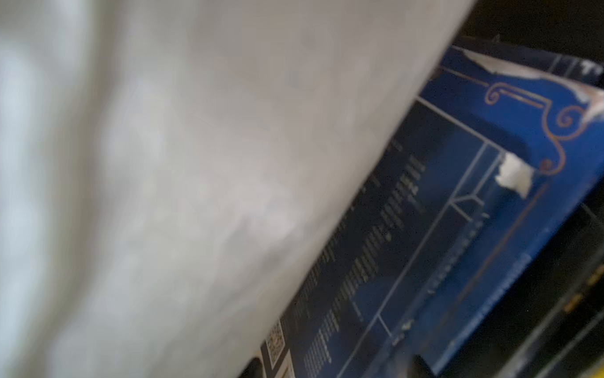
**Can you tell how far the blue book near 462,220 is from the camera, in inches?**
3.5 inches

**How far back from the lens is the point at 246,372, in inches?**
3.4 inches

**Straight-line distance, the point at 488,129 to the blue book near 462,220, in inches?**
1.1 inches

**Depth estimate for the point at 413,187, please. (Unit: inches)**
4.3 inches

